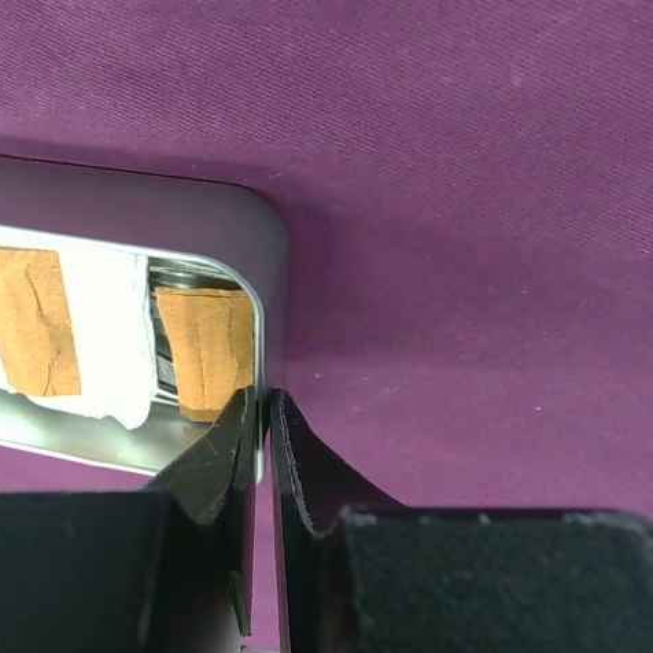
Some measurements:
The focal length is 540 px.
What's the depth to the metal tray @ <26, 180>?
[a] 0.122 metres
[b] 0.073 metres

[a] 0.122 metres

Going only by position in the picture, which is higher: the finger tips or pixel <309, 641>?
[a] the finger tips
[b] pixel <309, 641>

[a] the finger tips

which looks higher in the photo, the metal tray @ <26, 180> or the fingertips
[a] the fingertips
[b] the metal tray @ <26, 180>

[b] the metal tray @ <26, 180>

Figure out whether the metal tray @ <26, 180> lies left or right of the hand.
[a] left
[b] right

[a] left

